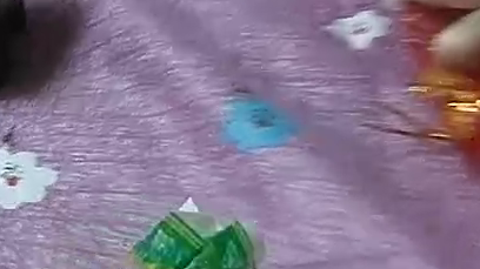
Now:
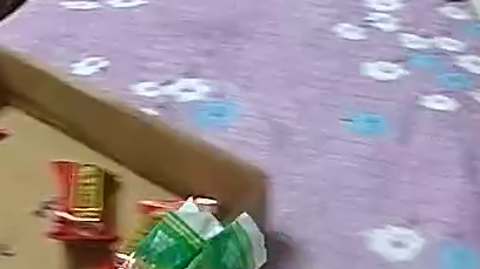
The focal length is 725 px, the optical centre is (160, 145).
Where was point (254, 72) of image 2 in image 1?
out of view
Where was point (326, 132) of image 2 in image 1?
out of view
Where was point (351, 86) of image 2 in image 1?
out of view
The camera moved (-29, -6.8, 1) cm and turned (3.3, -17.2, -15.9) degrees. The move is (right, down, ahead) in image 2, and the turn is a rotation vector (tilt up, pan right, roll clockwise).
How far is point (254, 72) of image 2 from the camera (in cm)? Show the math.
In image 1: out of view, so can't triangulate
Depth ~ 43.5 cm
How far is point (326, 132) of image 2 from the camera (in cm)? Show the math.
In image 1: out of view, so can't triangulate
Depth ~ 38.1 cm
